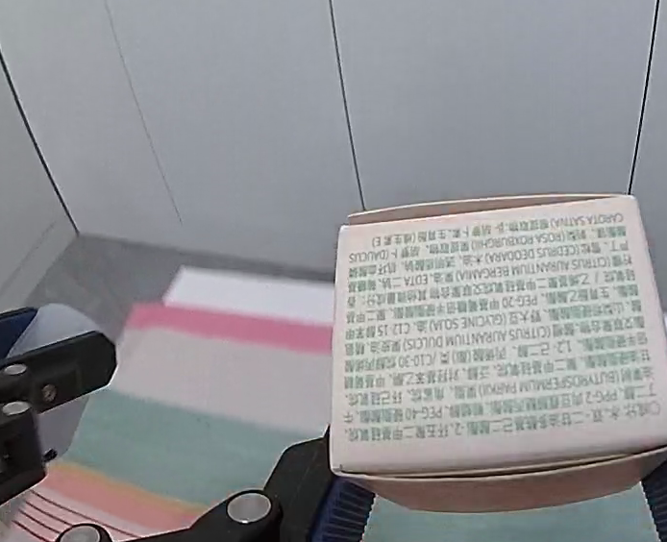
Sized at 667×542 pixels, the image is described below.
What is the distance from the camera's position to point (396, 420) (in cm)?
8.9

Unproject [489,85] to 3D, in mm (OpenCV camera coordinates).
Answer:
(221, -274, 817)

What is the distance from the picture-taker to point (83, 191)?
140.0cm

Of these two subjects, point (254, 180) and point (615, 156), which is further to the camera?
point (254, 180)

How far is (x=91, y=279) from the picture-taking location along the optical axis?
139.1 centimetres

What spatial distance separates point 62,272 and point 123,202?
27.5 cm

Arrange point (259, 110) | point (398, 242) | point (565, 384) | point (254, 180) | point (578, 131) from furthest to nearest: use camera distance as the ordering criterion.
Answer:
point (254, 180) > point (259, 110) > point (578, 131) > point (398, 242) > point (565, 384)

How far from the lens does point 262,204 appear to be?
46.36 inches

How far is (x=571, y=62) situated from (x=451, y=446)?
2.594 feet

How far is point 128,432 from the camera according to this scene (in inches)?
19.52

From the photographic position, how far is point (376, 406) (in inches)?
3.58

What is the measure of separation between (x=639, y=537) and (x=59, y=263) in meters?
1.483

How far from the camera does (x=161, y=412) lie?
0.505 meters

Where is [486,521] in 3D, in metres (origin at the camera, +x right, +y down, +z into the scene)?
(0.098, 0.176, 0.378)

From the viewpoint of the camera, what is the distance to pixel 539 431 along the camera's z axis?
0.264 feet

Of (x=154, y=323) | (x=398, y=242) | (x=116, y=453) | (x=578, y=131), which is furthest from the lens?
(x=578, y=131)

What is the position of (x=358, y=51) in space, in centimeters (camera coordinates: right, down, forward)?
(2.7, -33.2, 86.4)

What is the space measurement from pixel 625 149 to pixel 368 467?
0.859 meters

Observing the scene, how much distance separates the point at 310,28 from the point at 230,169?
0.367 meters

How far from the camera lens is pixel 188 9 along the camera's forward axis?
922 millimetres

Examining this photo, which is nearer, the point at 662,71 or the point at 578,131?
the point at 662,71

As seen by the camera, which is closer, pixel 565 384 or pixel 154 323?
pixel 565 384

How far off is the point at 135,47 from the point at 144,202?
1.301ft
